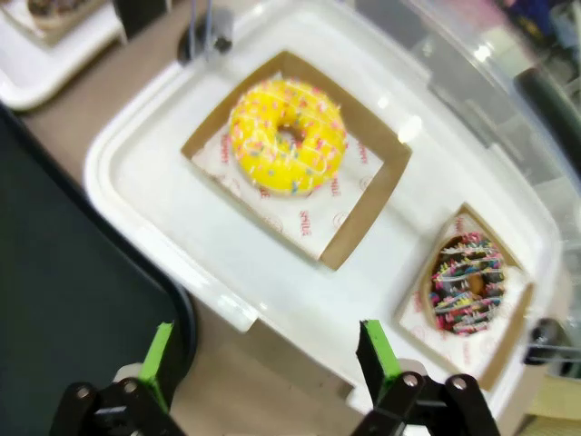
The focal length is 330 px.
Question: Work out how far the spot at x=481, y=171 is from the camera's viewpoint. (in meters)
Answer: 0.313 m.

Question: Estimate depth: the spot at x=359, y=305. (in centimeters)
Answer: 25.5 cm.

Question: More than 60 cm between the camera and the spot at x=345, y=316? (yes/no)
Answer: No.

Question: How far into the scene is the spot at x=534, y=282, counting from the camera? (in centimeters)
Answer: 29.8 cm.

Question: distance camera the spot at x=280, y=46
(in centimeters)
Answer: 28.0 cm.

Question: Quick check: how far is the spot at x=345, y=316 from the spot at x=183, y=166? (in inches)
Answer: 6.8 in.

